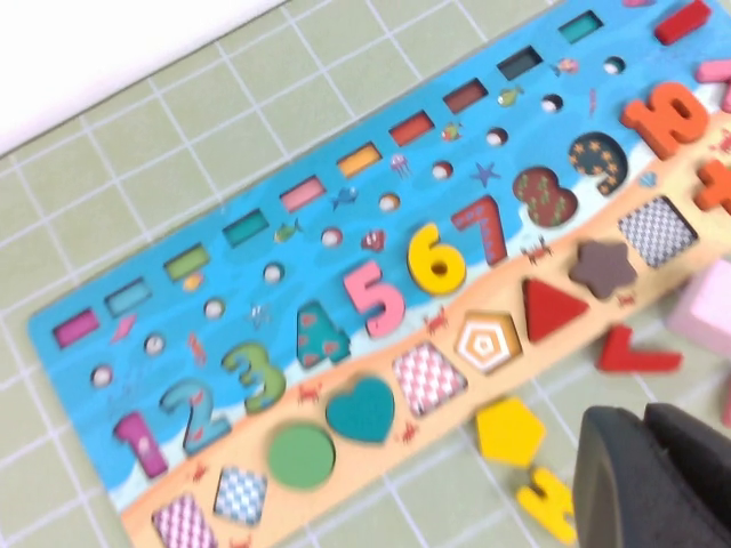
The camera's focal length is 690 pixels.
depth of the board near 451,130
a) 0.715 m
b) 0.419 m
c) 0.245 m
b
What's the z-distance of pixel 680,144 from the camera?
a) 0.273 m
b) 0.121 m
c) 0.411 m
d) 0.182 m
c
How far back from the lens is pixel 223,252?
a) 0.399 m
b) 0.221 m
a
